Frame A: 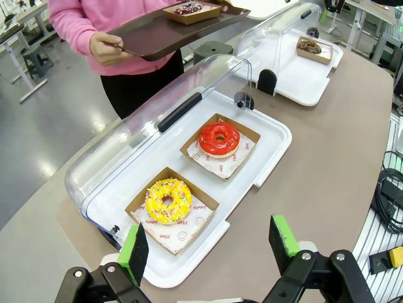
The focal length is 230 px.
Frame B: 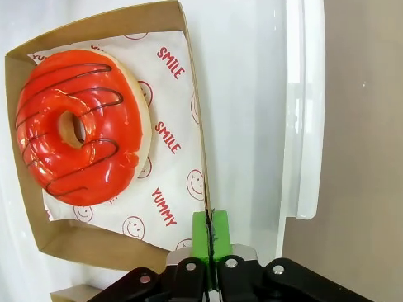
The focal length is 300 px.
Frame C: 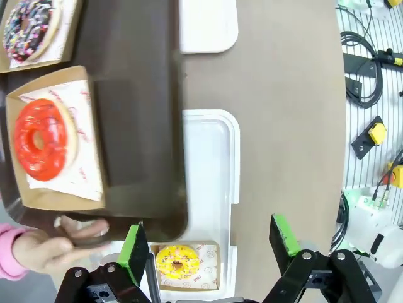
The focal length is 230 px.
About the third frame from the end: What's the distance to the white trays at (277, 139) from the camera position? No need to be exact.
About 53 centimeters

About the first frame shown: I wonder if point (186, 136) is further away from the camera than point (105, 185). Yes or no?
Yes

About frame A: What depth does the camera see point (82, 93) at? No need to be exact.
About 208 centimeters

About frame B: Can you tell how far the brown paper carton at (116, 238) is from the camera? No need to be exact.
About 19 centimeters

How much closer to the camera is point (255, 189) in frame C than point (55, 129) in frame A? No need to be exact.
138 centimeters

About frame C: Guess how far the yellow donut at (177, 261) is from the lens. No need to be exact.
About 44 centimeters

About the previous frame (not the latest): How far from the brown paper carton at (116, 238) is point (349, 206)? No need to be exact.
About 15 centimeters

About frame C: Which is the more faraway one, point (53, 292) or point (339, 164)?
Point (53, 292)

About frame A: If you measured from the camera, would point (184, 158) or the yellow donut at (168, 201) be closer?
The yellow donut at (168, 201)

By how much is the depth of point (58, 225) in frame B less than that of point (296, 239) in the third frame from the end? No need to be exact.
21 centimeters

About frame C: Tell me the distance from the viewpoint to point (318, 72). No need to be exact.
About 42 centimeters

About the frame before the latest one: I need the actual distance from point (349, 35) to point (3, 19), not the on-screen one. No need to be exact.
About 26 centimeters

